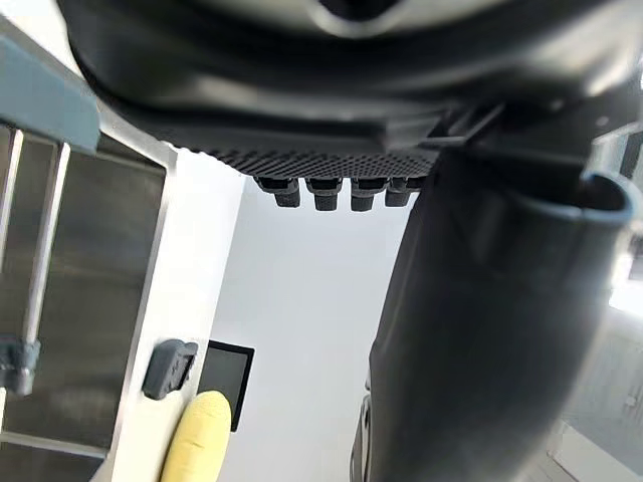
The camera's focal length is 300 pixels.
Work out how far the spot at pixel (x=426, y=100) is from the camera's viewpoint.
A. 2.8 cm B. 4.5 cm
B.

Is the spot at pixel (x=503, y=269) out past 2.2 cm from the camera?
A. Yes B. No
A.

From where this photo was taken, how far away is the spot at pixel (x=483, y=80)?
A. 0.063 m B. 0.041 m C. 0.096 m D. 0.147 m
B.

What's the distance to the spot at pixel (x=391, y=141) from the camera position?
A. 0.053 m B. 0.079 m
A.

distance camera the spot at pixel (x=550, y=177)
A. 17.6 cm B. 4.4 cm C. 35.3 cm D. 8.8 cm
B.

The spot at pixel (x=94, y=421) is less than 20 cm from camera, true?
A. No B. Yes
A.

